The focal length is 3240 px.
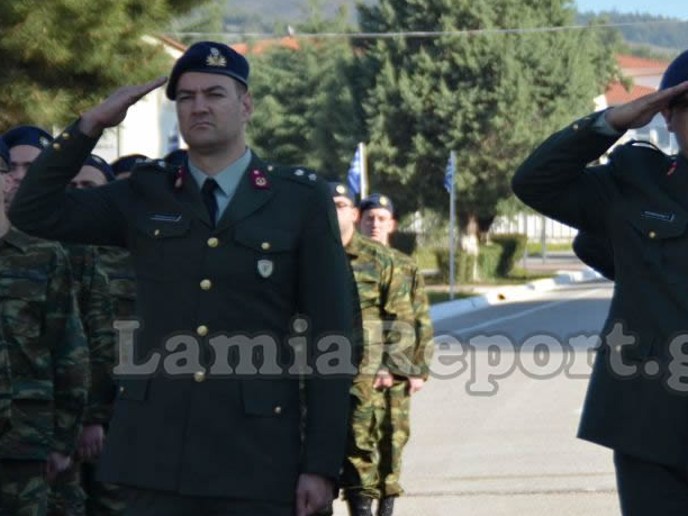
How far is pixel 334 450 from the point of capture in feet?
29.9

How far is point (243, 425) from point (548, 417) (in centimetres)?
2094

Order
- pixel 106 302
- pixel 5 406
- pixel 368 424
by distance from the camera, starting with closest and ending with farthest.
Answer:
1. pixel 5 406
2. pixel 106 302
3. pixel 368 424

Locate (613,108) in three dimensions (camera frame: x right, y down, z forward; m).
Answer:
(0.74, -0.41, 8.88)

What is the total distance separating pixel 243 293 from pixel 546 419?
67.5 feet

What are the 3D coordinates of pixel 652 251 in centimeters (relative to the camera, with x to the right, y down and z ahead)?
(87, -2, 909)

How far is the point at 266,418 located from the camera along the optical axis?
9.14 m

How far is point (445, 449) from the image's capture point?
2618 centimetres

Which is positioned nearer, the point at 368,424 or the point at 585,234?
the point at 585,234

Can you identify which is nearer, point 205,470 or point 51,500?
point 205,470

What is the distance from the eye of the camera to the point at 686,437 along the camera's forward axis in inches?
348

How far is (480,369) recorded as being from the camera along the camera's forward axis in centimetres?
3948

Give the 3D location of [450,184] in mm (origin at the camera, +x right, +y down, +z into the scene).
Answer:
(2279, -1568, 69477)

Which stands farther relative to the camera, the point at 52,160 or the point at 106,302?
the point at 106,302

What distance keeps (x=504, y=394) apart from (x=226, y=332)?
25.1 metres

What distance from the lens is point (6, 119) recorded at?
38657 millimetres

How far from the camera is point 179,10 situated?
132 feet

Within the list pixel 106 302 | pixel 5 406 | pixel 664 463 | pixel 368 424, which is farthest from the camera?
pixel 368 424

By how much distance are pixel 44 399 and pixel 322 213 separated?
3.60 meters

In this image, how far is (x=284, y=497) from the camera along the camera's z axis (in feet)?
29.6

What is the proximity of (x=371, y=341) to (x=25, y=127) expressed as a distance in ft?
14.8

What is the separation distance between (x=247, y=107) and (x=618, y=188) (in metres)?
1.10

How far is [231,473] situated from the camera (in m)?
8.96
